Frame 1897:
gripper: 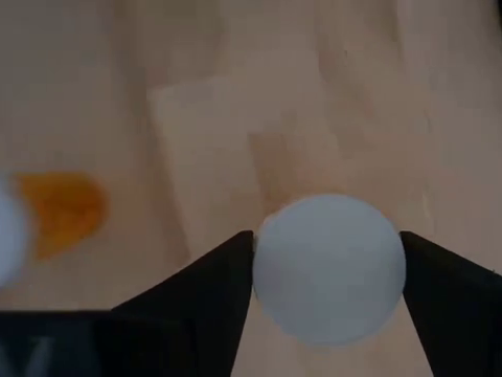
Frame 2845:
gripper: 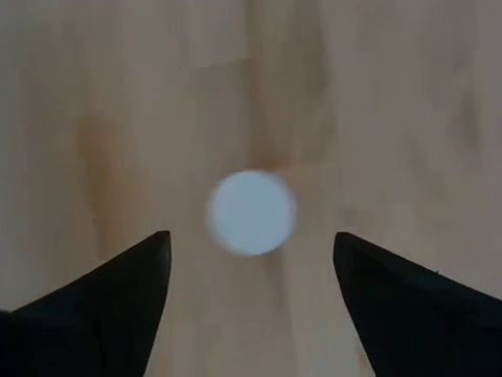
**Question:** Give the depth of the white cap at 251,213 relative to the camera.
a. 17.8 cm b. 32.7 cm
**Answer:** a. 17.8 cm

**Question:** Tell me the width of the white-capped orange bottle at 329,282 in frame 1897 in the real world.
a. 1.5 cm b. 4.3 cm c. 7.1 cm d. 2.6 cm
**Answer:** b. 4.3 cm

